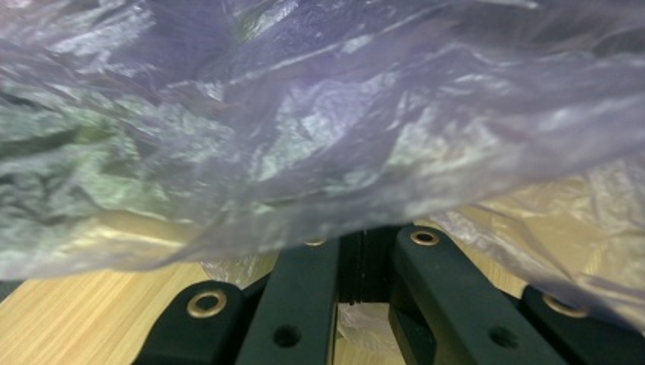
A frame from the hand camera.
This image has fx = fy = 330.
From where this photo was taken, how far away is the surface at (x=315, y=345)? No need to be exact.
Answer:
2 inches
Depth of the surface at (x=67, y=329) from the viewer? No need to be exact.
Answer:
13 inches
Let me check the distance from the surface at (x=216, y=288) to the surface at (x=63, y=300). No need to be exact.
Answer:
16 inches
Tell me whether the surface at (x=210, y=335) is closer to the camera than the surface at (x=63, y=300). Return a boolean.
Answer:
true
